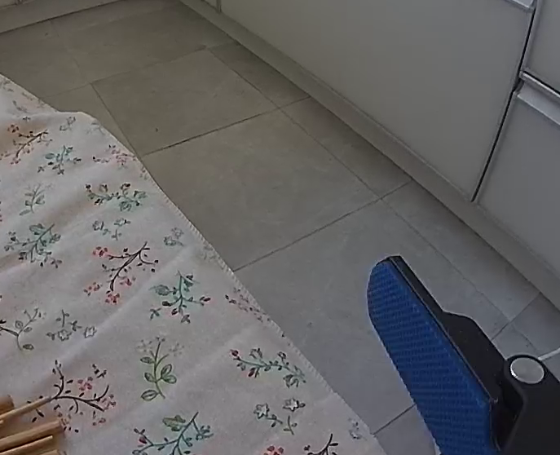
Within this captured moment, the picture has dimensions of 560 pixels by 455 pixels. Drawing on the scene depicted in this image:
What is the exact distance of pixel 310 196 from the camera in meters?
0.816

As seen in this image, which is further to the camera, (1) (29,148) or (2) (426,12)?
(2) (426,12)

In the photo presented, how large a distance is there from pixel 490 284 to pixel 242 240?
38.2 centimetres

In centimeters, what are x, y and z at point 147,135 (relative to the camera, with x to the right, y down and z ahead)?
(-24.4, -16.9, 89.7)

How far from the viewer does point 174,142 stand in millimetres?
888

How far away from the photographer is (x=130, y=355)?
0.318m

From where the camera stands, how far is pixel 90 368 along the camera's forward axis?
0.308 m

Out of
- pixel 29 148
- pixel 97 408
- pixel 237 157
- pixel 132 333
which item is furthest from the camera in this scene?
pixel 237 157

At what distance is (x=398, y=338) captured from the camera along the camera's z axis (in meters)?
0.109

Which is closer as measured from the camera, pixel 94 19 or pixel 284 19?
pixel 284 19

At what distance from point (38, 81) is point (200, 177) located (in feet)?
1.690

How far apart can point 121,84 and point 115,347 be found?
833 millimetres

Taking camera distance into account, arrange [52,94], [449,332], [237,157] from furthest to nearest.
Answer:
[52,94]
[237,157]
[449,332]

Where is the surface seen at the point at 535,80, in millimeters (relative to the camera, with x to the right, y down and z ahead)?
(309, -152, 521)

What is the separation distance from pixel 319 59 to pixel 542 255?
512 millimetres

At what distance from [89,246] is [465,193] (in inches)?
21.14

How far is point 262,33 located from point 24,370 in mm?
855

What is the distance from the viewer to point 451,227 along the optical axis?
0.784 metres

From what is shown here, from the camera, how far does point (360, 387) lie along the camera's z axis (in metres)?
0.598

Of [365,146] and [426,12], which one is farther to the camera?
[365,146]

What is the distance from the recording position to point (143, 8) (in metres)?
1.280

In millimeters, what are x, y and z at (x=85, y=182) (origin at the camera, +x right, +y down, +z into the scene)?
(-171, -37, 418)

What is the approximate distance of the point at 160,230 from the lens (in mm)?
394
